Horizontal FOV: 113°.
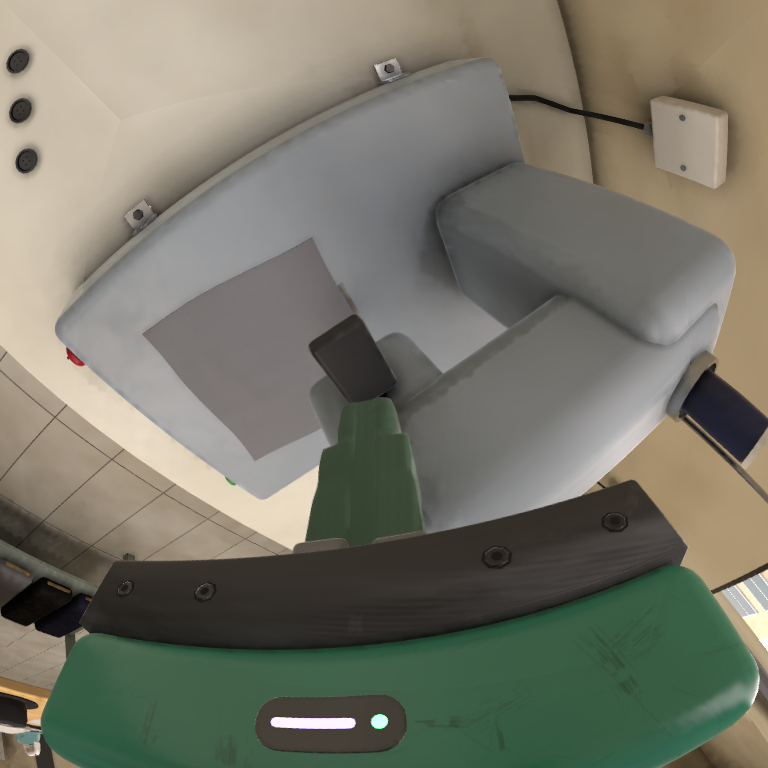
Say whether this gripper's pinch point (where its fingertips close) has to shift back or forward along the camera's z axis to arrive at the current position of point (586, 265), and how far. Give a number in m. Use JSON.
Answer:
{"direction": "forward", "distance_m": 0.031}

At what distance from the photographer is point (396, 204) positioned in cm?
28.3

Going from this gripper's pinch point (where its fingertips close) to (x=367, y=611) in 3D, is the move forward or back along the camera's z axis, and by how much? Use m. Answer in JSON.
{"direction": "back", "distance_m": 0.101}

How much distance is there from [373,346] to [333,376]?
2.4cm

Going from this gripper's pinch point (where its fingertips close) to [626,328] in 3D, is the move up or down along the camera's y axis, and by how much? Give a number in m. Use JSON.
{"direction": "up", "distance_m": 0.042}

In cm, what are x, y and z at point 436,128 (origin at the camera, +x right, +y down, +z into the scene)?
(4.0, -19.7, 25.5)

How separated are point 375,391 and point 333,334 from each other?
4.3 centimetres

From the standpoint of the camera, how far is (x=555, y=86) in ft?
1.091

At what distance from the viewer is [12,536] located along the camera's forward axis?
1.174 meters

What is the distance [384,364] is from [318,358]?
0.116 ft

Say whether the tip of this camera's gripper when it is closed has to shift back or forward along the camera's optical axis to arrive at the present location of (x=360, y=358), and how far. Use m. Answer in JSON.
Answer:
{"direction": "forward", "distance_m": 0.032}

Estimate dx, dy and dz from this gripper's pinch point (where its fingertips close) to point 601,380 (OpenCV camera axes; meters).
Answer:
(0.103, -0.017, 0.005)

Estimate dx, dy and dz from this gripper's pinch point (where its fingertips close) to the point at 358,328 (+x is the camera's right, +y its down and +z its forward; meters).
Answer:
(-0.007, -0.040, 0.021)

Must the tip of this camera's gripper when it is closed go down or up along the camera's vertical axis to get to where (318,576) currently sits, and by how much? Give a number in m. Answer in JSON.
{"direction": "down", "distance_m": 0.017}

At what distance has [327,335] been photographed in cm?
17.3

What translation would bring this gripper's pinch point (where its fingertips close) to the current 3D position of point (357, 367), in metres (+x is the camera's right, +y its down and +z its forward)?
(-0.008, -0.023, 0.034)

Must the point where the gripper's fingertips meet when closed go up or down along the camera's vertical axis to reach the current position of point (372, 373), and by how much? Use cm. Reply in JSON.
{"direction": "up", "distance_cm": 2.0}

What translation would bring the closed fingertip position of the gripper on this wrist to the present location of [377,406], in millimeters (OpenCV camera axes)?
(2, -7, -13)

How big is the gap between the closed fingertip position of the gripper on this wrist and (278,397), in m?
0.213

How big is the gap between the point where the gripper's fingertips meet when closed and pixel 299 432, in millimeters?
244
